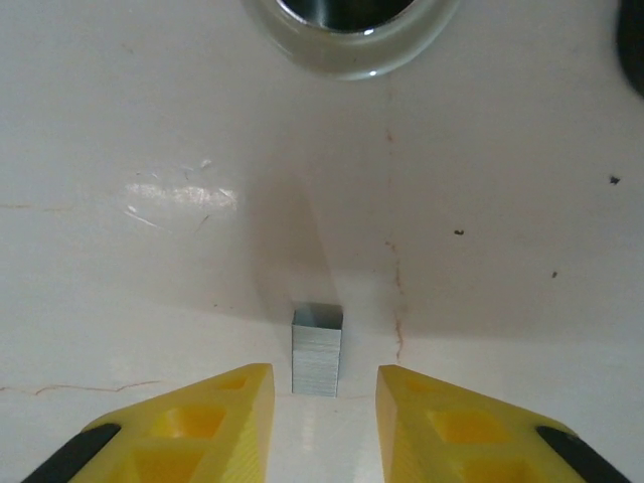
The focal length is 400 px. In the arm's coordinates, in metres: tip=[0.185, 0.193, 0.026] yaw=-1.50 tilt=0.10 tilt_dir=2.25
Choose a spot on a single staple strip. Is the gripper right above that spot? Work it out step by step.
Single staple strip: pixel (318, 351)
Spot straight below the gripper: (330, 341)
Error right in the picture: about -0.003 m
Error up in the picture: about -0.004 m
Picture right, in the arm's axes = (cos(yaw), sin(yaw)) = (cos(-1.50), sin(-1.50)) = (0.071, -0.997)
Picture up, in the arm's axes = (-sin(yaw), cos(yaw)) = (0.997, 0.071)
Move = error right * picture right + error up * picture up = -0.003 * (0.071, -0.997) + (-0.004) * (0.997, 0.071) = (-0.004, 0.003) m
Target = tip + move = (0.185, 0.193) + (-0.004, 0.003) = (0.181, 0.196) m
Distance to move = sqrt((-0.004)^2 + 0.003^2) = 0.005 m
Lined up (within 0.02 m)? 0.005 < 0.02, so yes
